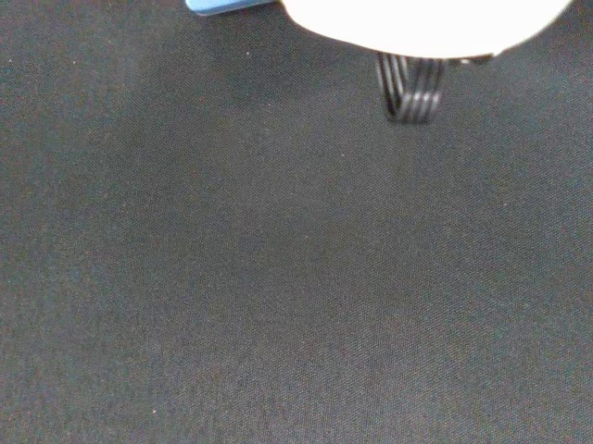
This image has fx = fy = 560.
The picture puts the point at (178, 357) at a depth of 20.8 centimetres.
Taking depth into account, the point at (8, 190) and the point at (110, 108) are 5.0 centimetres apart.
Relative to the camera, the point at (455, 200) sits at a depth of 21.1 centimetres.
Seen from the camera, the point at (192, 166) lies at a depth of 21.6 centimetres.
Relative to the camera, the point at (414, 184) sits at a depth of 21.2 centimetres.
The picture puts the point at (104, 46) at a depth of 22.3 centimetres.
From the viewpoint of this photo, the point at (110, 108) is 22.0 centimetres away.
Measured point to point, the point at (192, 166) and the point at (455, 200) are 10.0 centimetres apart.
